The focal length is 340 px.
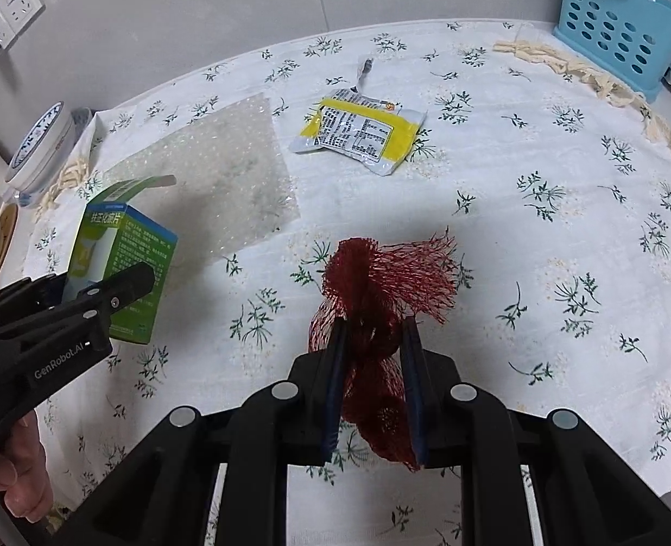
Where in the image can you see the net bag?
(380, 283)

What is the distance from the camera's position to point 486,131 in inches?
9.61

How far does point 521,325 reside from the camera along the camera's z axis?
0.604ft

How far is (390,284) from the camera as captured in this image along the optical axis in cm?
11.9

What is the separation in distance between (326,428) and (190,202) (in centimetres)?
26.3

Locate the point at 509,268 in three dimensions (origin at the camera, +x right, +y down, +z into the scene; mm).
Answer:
(114, -1, 199)

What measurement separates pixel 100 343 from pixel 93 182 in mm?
343

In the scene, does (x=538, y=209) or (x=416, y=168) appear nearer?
(x=538, y=209)

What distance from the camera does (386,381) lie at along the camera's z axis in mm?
118

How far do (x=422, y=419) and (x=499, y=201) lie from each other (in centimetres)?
19.6

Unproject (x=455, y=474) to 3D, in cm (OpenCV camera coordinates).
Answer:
(6.5, 12.0, 16.1)

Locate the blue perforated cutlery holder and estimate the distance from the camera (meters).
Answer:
(619, 23), 0.175 meters

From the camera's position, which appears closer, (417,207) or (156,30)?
(417,207)

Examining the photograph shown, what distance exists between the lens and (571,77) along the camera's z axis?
0.25 metres

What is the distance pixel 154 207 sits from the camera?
0.959ft

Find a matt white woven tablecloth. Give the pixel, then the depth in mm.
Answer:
(614,240), 184 mm

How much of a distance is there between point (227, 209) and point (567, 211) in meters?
0.27

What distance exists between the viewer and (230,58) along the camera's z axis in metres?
0.38

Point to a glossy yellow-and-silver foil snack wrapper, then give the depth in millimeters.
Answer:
[364,131], 251 millimeters

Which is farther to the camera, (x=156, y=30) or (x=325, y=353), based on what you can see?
(x=156, y=30)

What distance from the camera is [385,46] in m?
0.32
